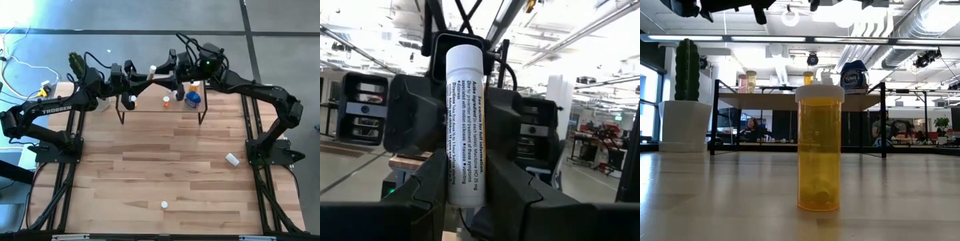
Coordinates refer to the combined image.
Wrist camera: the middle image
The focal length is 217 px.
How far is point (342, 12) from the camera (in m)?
4.574
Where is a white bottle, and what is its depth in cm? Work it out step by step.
Pixel: (464, 127)
Edge pixels: (465, 45), (465, 206)
Size in the image = 206 - 45 = 161 px
True size ~ 7.5 cm
Distance = focal length * true size / size in the image = 217 * 7.5 / 161 = 10.1 cm
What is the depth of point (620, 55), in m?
4.879
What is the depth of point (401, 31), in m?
5.095
